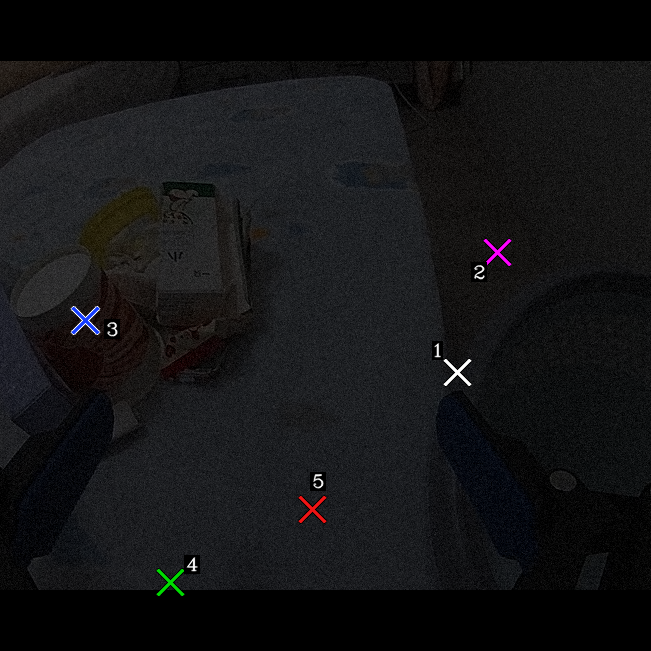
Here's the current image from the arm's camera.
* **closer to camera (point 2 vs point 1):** Point 1
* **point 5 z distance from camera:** 17.3 cm
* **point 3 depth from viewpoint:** 17.0 cm
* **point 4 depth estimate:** 15.0 cm
